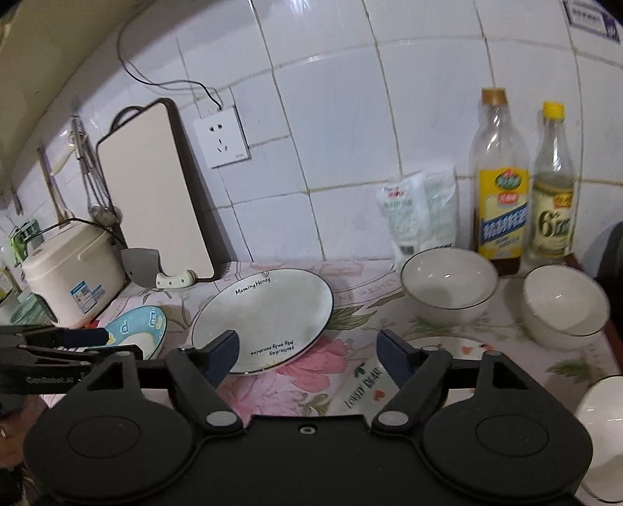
In terms of depth, which comes first from the camera: the surface at (350, 181) or the surface at (481, 84)? surface at (481, 84)
how far away is the surface at (289, 164) from the surface at (350, 181)
(in cm) Leave out the unit. 9.9
Compare the depth of the surface at (362, 382) and the surface at (177, 221). Which is farther? surface at (177, 221)
Judging by depth only, is the surface at (289, 164) nearer to the viewer than the surface at (144, 267)? Write 1 for yes and 0 for no. 1
Give the depth of the surface at (433, 335) relative to the camera. (in cm) Leave out the unit. 32.0
